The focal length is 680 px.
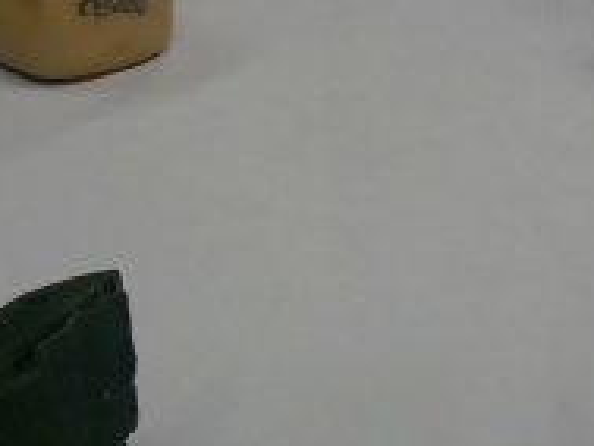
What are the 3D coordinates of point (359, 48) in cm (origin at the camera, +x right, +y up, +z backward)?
(3.5, 9.4, -37.4)

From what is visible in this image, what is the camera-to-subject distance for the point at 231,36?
369 mm

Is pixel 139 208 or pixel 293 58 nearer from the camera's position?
pixel 139 208

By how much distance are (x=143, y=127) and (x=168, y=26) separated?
0.072m

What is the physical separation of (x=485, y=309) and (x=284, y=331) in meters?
0.067

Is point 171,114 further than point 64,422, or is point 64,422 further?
point 171,114

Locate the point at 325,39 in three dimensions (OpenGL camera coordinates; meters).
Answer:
(0.017, 0.099, -0.379)

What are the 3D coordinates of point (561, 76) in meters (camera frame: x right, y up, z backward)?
(0.148, 0.082, -0.371)

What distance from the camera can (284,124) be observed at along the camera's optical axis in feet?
0.997

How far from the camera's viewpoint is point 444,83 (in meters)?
0.352

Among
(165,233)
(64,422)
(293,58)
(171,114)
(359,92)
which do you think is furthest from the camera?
(293,58)

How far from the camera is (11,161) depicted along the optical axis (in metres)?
0.265

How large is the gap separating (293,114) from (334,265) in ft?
0.331

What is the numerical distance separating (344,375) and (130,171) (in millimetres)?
121

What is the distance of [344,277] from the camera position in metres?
0.226

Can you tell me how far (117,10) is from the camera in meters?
0.308

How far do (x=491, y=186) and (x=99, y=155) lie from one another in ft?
0.508

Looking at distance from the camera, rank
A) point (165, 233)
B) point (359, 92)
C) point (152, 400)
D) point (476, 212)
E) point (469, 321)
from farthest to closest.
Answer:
point (359, 92) → point (476, 212) → point (165, 233) → point (469, 321) → point (152, 400)

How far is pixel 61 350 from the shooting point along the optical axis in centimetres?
7.8

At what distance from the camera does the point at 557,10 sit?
45.5cm

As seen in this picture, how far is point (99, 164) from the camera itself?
26.8 cm

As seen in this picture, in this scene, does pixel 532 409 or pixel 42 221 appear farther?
pixel 42 221
